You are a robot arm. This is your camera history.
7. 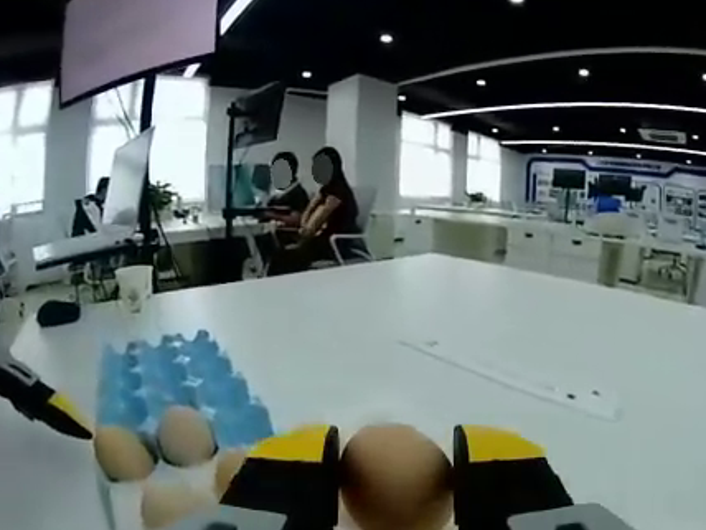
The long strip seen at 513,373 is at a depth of 0.4 m.
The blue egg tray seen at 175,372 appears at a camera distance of 0.3 m.
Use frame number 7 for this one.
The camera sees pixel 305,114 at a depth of 5.1 m.
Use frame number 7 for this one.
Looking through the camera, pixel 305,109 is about 5.1 m away.
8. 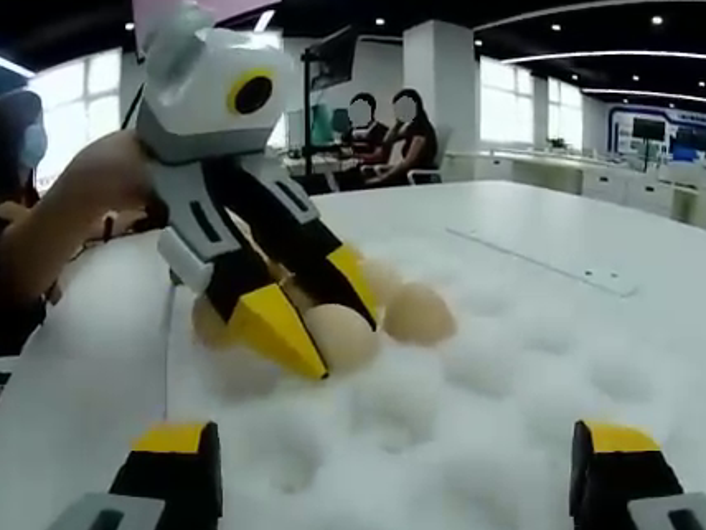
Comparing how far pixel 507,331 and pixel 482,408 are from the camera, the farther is pixel 507,331.
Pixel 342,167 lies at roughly 2.4 m from the camera.
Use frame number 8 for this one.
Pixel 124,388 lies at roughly 0.2 m from the camera.
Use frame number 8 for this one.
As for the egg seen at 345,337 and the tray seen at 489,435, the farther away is the egg.
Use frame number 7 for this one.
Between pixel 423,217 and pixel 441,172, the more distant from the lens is pixel 441,172.
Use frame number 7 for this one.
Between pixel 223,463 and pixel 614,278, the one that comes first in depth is pixel 223,463.
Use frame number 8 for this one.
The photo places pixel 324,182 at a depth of 2.4 m.
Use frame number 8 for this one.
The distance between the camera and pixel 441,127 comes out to 2.3 m.
